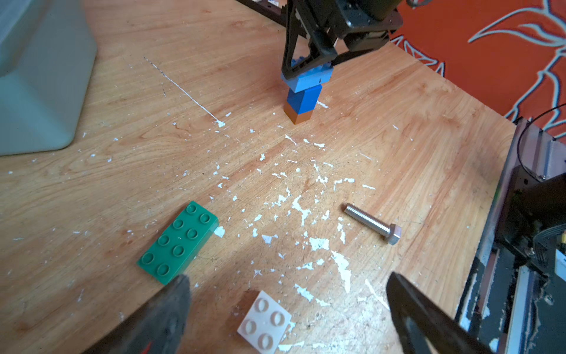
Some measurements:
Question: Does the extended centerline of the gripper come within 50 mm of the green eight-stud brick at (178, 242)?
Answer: No.

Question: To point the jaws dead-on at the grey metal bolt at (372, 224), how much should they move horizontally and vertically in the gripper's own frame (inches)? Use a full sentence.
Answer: To line the gripper up with the grey metal bolt at (372, 224) in its own frame, it should move 4.0 in to the right and 2.7 in down.

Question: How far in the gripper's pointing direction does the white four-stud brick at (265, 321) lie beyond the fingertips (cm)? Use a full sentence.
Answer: The fingertips would draw level with the white four-stud brick at (265, 321) after a forward move of 2.8 cm.

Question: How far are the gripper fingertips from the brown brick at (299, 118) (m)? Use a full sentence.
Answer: The brown brick at (299, 118) sits 0.244 m from the gripper's fingertips.

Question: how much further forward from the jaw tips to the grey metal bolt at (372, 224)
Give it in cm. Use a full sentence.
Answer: The gripper's remaining advance to be level with the grey metal bolt at (372, 224) is 11.9 cm.

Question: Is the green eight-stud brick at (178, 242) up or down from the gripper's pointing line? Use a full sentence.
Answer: In the end effector's frame, the vertical direction toward the green eight-stud brick at (178, 242) is down.

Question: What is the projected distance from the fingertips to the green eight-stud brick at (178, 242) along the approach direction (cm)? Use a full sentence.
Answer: Depth-wise, along the approach, the green eight-stud brick at (178, 242) lies in front of the fingers by 6.9 cm.

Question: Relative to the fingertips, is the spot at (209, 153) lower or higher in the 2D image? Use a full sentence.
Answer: The spot at (209, 153) is higher in the 2D image.

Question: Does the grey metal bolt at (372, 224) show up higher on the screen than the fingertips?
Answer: Yes.

